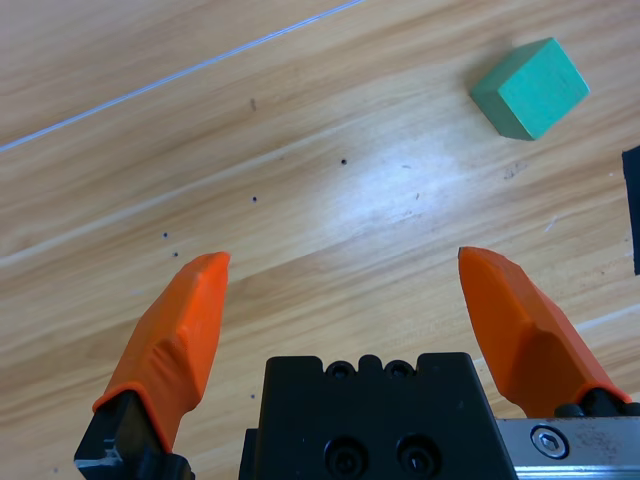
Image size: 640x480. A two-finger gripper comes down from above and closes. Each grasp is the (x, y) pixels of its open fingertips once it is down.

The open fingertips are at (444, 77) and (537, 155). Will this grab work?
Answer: Yes

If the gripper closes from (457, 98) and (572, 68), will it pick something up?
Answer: Yes

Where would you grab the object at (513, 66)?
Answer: [[455, 70], [573, 113]]

